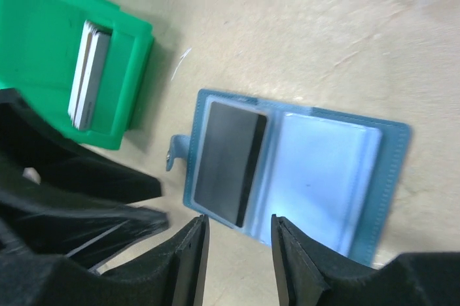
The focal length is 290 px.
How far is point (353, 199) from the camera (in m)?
0.17
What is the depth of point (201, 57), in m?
0.24
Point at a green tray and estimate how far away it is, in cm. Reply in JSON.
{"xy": [37, 25], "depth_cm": 31.0}
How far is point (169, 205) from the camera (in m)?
0.27
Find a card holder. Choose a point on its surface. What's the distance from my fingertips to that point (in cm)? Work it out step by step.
Where the fingertips would meet: at (240, 211), depth ≈ 14.8 cm
Card holder: at (290, 160), depth ≈ 18.6 cm
Ahead = object depth − fingertip depth = 18.6 − 14.8 = 3.8 cm
Right of the fingertips ≈ 3.2 cm
Down from the fingertips ≈ -2.6 cm
Total distance = √(ahead² + right² + down²) = √(3.8² + 3.2² + (-2.6)²) = 5.6 cm
